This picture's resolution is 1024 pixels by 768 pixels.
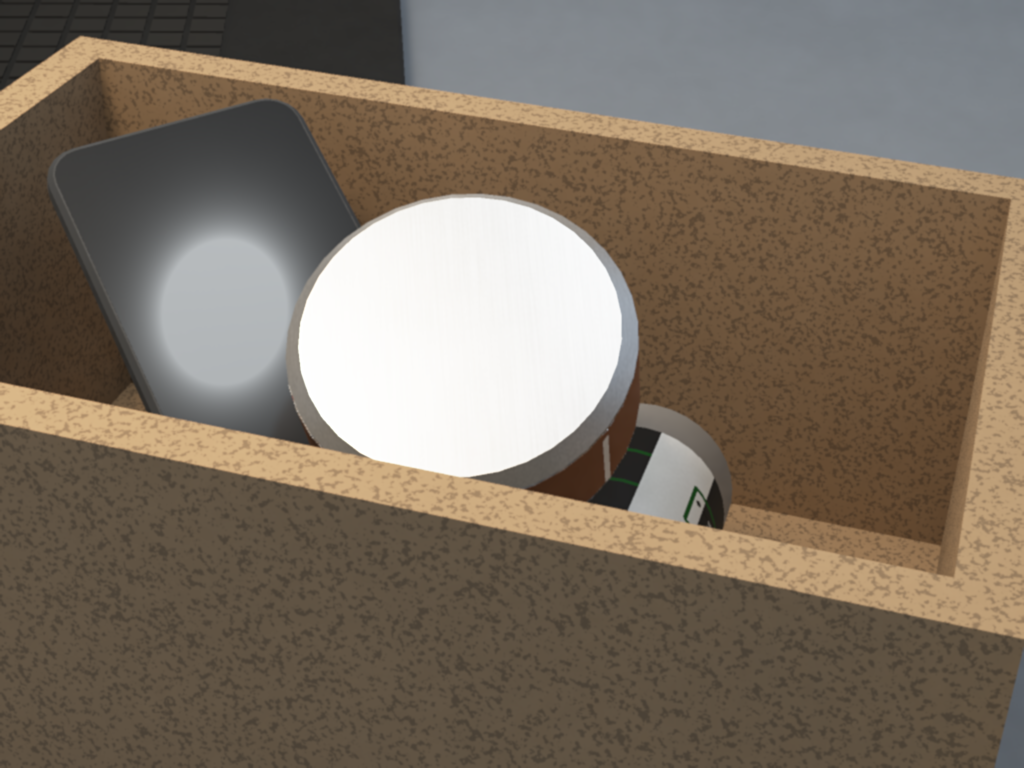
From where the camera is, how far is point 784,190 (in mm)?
492

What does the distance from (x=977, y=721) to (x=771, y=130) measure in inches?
19.83

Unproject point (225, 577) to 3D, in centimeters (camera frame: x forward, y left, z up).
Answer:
(37.1, 6.0, -4.1)

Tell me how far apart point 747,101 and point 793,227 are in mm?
345

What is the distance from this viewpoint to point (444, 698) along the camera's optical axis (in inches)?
14.58

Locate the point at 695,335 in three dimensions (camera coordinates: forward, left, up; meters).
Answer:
(0.525, -0.055, 0.014)

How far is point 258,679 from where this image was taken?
38.4 cm

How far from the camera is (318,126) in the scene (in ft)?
1.728

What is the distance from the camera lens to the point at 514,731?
1.212 ft

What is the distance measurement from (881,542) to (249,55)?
424 mm

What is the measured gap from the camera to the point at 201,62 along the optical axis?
1.761 ft

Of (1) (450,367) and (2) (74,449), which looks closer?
(2) (74,449)

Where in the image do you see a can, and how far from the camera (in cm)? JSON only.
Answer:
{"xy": [471, 346], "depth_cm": 41.7}

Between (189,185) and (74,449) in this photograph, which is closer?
(74,449)

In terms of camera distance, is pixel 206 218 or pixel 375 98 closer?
pixel 206 218

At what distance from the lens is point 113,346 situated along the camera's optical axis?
22.91 inches

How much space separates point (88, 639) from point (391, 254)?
116mm

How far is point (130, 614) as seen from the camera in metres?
0.386
